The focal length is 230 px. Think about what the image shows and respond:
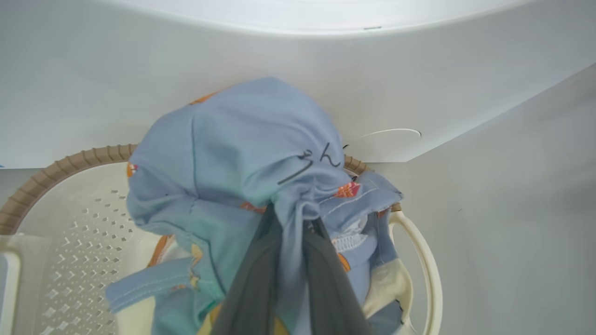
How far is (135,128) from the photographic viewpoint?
20.3 cm

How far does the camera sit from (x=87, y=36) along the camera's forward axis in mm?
113

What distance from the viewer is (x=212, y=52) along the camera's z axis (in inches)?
5.44

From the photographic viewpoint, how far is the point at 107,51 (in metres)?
0.123

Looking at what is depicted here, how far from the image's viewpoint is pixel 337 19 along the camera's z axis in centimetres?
13.2

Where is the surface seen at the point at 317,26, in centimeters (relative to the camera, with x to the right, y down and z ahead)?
(1.3, -8.0, 13.3)

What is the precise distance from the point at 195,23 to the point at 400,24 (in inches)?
4.68

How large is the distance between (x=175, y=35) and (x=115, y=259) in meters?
0.247

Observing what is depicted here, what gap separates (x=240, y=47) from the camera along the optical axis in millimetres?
139

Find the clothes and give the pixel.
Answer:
(242, 140)

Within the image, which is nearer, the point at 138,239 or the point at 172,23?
the point at 172,23

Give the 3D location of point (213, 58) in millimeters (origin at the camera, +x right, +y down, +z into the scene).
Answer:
(-52, -65, 143)

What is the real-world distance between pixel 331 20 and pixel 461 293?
0.448 m

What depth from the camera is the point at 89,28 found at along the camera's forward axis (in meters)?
0.109

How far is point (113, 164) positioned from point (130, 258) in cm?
13.5

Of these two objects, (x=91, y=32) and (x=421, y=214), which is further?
(x=421, y=214)

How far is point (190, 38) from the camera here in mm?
126

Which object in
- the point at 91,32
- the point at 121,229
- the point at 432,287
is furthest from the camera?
the point at 121,229
